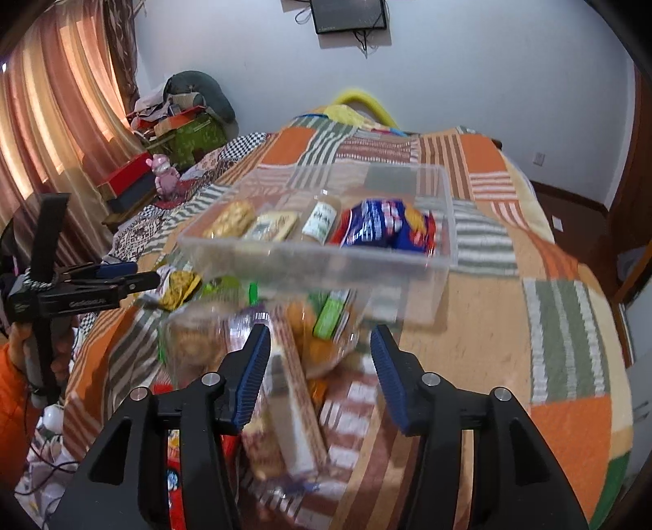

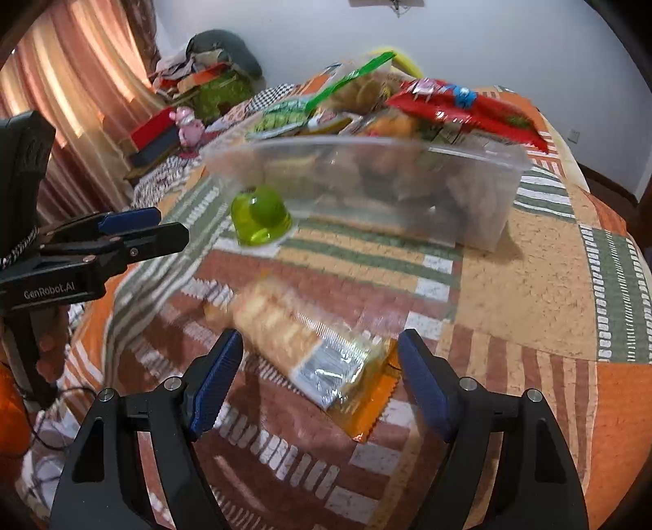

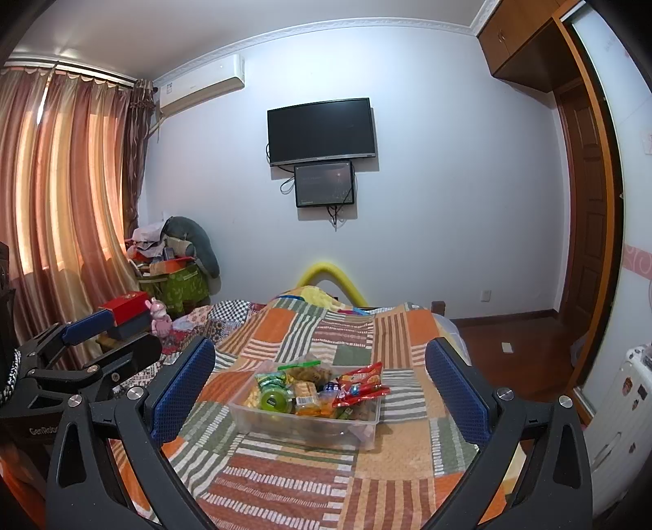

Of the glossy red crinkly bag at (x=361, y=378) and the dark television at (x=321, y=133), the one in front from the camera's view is the glossy red crinkly bag.
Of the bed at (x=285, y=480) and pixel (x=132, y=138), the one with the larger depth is pixel (x=132, y=138).
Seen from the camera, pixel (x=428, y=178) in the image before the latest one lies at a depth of 10.8 centimeters.
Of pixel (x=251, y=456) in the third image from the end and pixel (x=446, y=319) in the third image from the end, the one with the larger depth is pixel (x=446, y=319) in the third image from the end.
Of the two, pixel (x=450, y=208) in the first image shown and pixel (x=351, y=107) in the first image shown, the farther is pixel (x=351, y=107) in the first image shown.
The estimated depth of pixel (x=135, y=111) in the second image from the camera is 114.1 centimeters.
